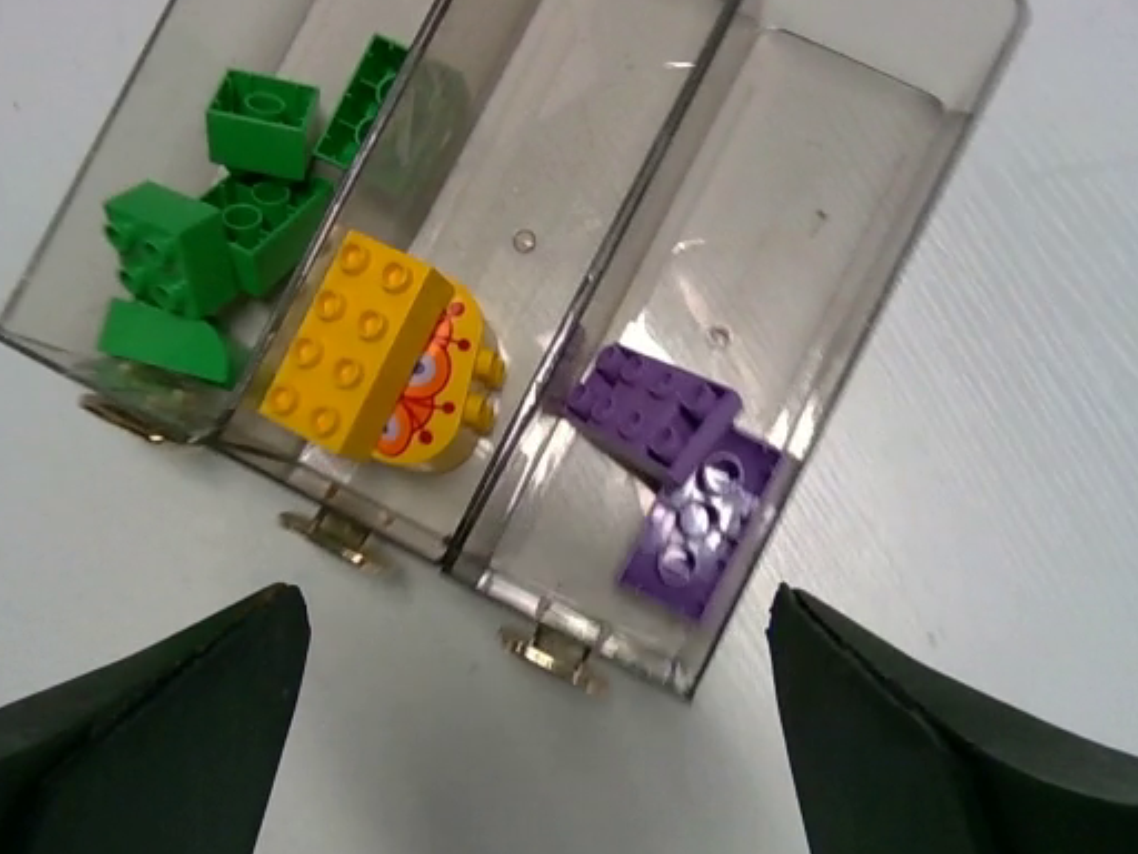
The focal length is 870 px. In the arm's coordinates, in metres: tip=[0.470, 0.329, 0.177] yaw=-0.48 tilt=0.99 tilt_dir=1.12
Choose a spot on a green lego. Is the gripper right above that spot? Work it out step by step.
Green lego: pixel (258, 114)
Where the gripper would land: (579, 606)
Offset right in the picture: about -0.108 m
Offset up in the picture: about 0.164 m
Picture right, in the arm's axes = (cos(yaw), sin(yaw)) = (cos(-0.48), sin(-0.48)) = (0.887, -0.462)
Picture up, in the arm's axes = (-sin(yaw), cos(yaw)) = (0.462, 0.887)
Move = offset right * picture right + offset up * picture up = -0.108 * (0.887, -0.462) + 0.164 * (0.462, 0.887) = (-0.020, 0.195) m
Goal = tip + move = (0.470, 0.329) + (-0.020, 0.195) = (0.450, 0.524) m
Distance to move = sqrt((-0.020)^2 + 0.195^2) = 0.196 m
Lined up (within 0.02 m)? 0.196 >= 0.02, so no
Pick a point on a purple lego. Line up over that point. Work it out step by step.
Purple lego: pixel (650, 414)
Where the gripper would land: (579, 606)
Offset right in the picture: about 0.024 m
Offset up in the picture: about 0.063 m
Picture right, in the arm's axes = (cos(yaw), sin(yaw)) = (cos(-0.48), sin(-0.48)) = (0.887, -0.462)
Picture up, in the arm's axes = (-sin(yaw), cos(yaw)) = (0.462, 0.887)
Move = offset right * picture right + offset up * picture up = 0.024 * (0.887, -0.462) + 0.063 * (0.462, 0.887) = (0.050, 0.045) m
Goal = tip + move = (0.470, 0.329) + (0.050, 0.045) = (0.520, 0.374) m
Distance to move = sqrt(0.050^2 + 0.045^2) = 0.067 m
Lined up already (within 0.02 m)? 0.067 >= 0.02, so no
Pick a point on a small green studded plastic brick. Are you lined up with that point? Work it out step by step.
Small green studded plastic brick: pixel (141, 332)
Where the gripper would land: (579, 606)
Offset right in the picture: about -0.145 m
Offset up in the picture: about 0.089 m
Picture right, in the arm's axes = (cos(yaw), sin(yaw)) = (cos(-0.48), sin(-0.48)) = (0.887, -0.462)
Picture up, in the arm's axes = (-sin(yaw), cos(yaw)) = (0.462, 0.887)
Move = offset right * picture right + offset up * picture up = -0.145 * (0.887, -0.462) + 0.089 * (0.462, 0.887) = (-0.087, 0.146) m
Goal = tip + move = (0.470, 0.329) + (-0.087, 0.146) = (0.383, 0.475) m
Distance to move = sqrt((-0.087)^2 + 0.146^2) = 0.170 m
Lined up (within 0.02 m)? 0.170 >= 0.02, so no
